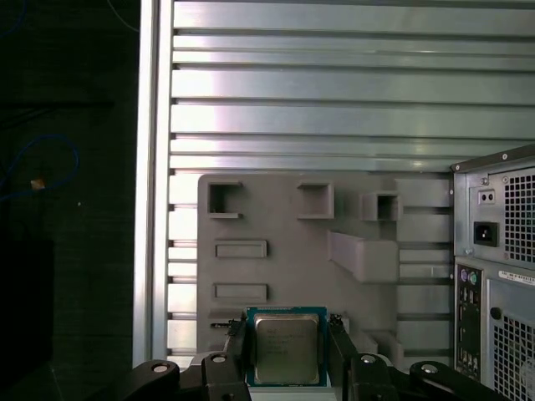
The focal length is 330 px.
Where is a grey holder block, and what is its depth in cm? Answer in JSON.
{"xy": [372, 261], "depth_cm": 22.2}
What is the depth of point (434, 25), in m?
0.375
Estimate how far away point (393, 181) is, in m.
0.366
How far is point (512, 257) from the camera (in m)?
0.297
